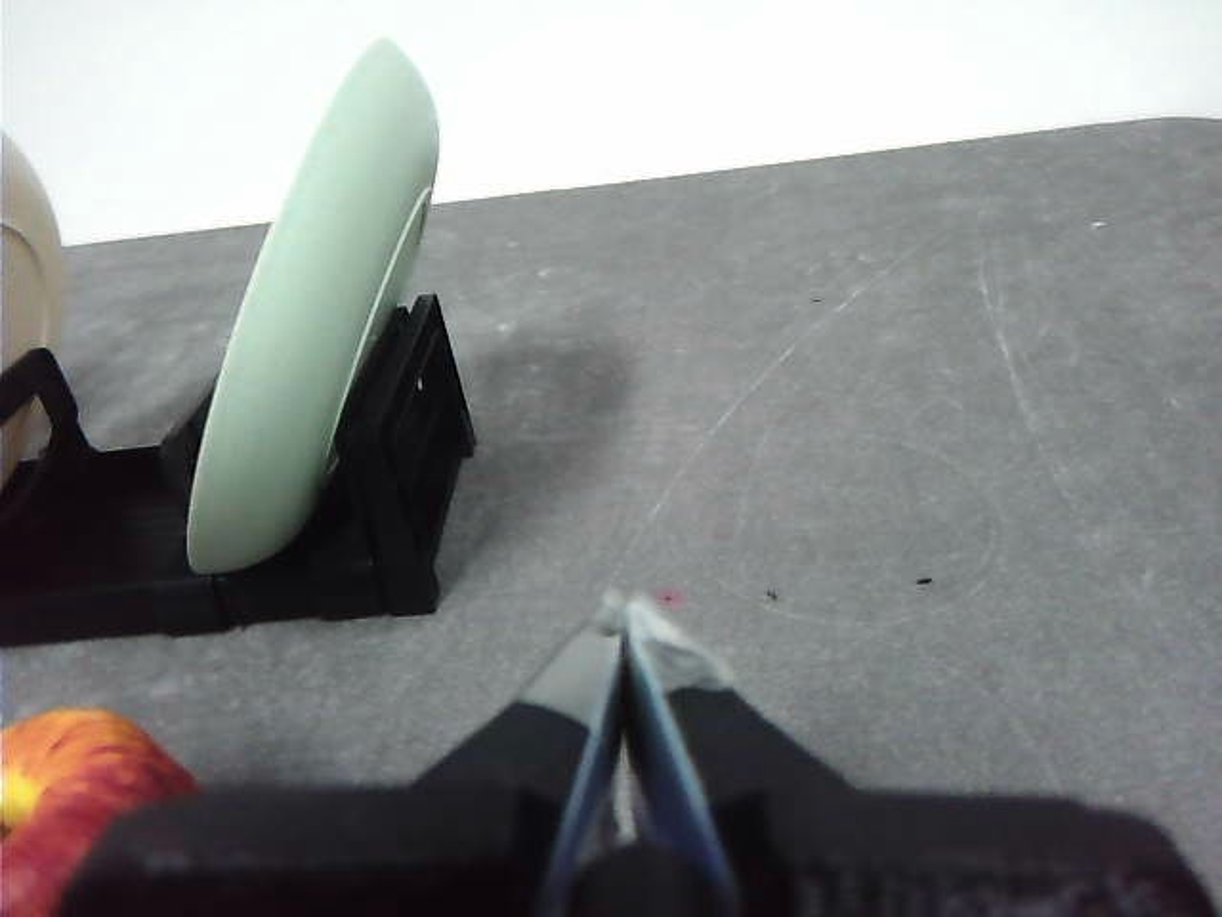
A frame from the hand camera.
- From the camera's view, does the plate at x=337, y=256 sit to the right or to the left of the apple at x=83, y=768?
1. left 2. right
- 2. right
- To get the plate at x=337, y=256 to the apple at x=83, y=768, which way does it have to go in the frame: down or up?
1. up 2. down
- 2. down
